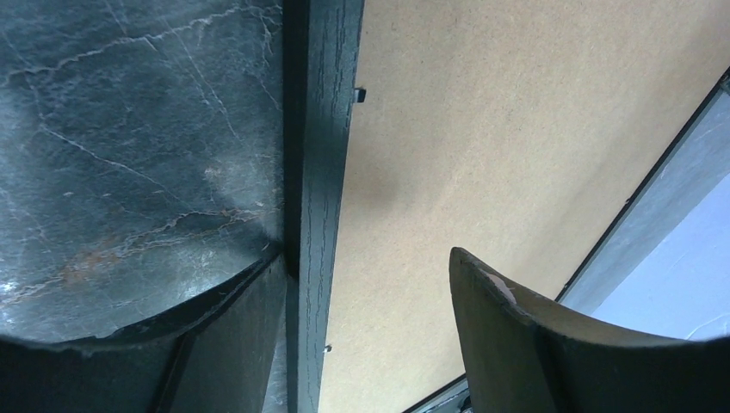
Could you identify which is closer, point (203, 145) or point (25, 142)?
point (25, 142)

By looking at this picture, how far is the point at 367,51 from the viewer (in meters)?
0.103

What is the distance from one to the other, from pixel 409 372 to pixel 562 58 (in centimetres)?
26.9

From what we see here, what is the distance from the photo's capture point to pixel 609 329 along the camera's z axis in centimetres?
6.9

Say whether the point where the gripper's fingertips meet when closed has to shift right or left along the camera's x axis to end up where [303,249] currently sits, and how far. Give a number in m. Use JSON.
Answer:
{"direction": "left", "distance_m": 0.023}

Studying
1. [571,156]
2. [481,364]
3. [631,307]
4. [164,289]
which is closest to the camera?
[481,364]

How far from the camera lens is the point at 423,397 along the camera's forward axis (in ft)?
1.352

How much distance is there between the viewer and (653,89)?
22.9 cm

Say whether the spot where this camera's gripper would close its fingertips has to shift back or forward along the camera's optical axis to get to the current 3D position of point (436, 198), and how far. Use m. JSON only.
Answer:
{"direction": "forward", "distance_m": 0.021}

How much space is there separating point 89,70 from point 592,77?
19.8cm

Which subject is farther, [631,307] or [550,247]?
[631,307]

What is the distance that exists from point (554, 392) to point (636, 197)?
0.381 meters

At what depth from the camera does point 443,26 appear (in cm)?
11.2

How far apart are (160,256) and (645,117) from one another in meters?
0.294

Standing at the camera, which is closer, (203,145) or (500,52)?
(203,145)

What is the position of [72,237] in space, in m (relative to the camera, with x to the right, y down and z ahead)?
(-0.081, 0.008, 0.100)

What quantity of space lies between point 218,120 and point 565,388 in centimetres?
10.0

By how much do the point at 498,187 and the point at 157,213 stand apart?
0.157 meters

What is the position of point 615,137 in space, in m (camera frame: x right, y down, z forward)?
(0.161, -0.046, 0.242)

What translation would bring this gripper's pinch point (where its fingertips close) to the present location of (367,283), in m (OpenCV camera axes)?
(0.000, 0.019, 0.035)

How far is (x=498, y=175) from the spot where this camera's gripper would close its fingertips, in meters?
0.085

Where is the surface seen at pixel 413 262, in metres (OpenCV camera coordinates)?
(0.023, 0.029, 0.197)

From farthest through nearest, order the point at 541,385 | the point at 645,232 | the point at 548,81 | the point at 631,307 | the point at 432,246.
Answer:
1. the point at 631,307
2. the point at 645,232
3. the point at 432,246
4. the point at 548,81
5. the point at 541,385

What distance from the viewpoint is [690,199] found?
56.7 centimetres

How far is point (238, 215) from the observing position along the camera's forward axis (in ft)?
0.412

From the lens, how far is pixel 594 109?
0.200 meters

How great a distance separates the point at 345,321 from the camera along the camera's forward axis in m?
0.196
